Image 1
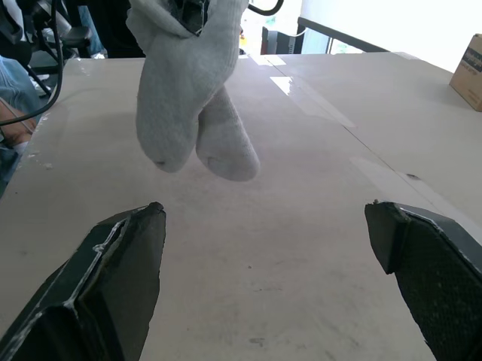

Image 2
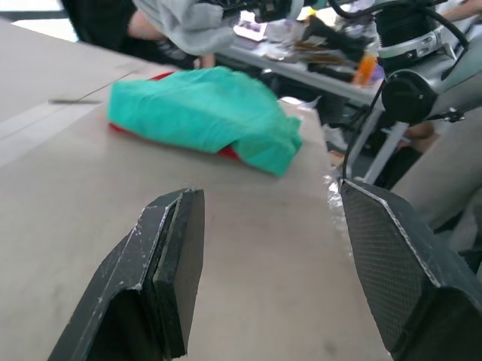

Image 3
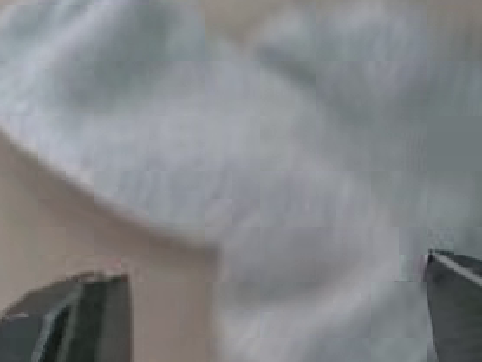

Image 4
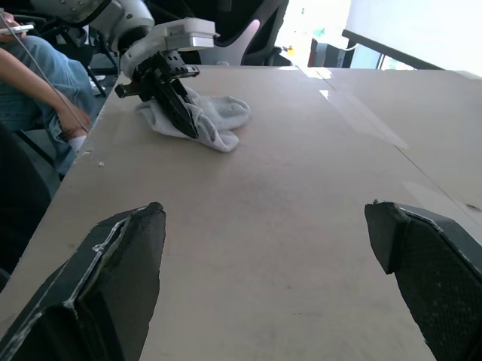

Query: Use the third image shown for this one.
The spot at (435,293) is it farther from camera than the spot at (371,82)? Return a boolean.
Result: false
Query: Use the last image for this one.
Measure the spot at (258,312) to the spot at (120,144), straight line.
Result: It's about 24.5 cm.
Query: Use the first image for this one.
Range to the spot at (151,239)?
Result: Estimated at 8.5 cm.
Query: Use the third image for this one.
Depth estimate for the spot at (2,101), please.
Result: Roughly 19.7 cm from the viewpoint.
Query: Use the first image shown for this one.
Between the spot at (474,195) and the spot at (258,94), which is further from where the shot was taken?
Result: That's the spot at (258,94).
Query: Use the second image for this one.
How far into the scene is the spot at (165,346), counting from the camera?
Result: 6.4 cm, roughly.
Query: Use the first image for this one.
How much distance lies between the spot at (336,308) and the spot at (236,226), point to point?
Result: About 9.4 cm, straight-line.
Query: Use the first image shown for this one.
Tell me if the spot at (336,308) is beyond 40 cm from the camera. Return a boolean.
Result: false
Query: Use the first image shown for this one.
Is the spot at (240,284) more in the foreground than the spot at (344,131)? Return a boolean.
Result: true
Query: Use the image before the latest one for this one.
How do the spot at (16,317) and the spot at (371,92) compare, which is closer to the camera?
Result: The spot at (16,317) is the nearer one.
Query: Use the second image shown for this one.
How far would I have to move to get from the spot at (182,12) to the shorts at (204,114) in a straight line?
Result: About 11.5 cm apart.
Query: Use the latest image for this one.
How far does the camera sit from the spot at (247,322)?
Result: 18.1 cm, roughly.
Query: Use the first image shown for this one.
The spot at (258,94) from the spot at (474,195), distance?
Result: Approximately 31.0 cm.
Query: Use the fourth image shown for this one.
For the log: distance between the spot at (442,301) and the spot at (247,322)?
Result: roughly 13.5 cm
